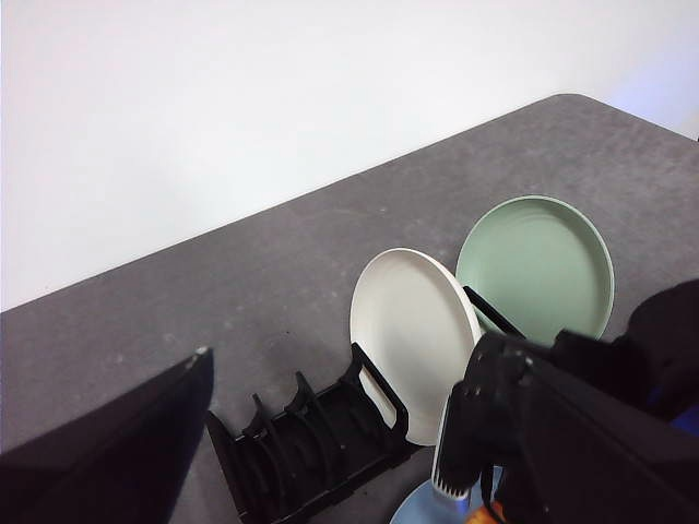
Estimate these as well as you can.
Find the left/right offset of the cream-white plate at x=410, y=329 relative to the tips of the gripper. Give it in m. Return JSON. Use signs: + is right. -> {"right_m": 0.057}
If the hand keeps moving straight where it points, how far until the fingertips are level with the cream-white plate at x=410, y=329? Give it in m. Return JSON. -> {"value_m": 0.363}
